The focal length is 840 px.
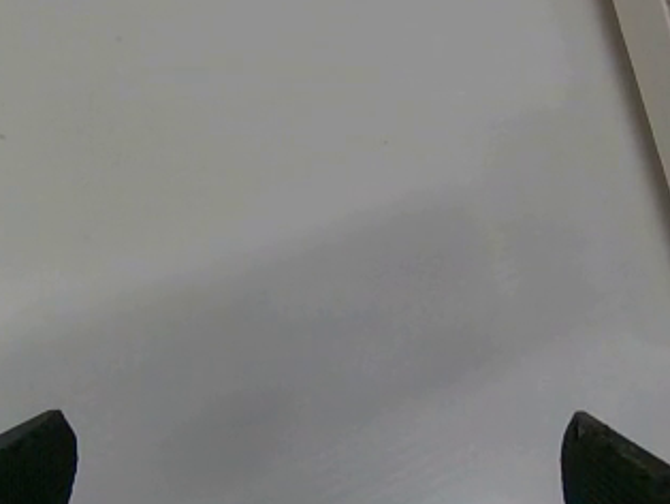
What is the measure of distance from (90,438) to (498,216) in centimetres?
21.9

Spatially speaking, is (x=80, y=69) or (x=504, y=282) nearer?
(x=80, y=69)

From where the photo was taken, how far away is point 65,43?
35.3 cm

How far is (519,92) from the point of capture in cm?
43.7

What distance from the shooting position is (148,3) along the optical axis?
1.214ft

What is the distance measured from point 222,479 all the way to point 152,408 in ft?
0.137

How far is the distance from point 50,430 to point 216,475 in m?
0.217

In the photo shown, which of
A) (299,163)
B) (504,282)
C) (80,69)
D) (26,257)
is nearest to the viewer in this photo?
(26,257)

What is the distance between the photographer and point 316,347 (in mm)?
370

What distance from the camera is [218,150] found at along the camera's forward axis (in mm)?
370

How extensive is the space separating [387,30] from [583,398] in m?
0.206

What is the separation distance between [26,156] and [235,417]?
0.135 m

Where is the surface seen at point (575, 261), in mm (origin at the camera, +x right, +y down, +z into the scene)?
(124, 5, 432)

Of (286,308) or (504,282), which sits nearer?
(286,308)

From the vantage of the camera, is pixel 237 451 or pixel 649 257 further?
pixel 649 257

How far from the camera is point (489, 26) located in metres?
0.437

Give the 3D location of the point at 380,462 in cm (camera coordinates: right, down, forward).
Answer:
(2.1, 9.5, 37.1)

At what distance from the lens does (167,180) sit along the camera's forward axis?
0.359 m

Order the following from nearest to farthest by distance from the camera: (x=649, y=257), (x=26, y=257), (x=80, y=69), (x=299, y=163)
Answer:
(x=26, y=257), (x=80, y=69), (x=299, y=163), (x=649, y=257)

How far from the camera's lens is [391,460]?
1.225 ft

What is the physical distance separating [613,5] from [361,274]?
0.221 metres

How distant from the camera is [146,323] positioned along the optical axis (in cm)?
34.4

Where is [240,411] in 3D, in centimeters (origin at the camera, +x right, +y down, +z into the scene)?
(-4.0, 6.8, 35.2)
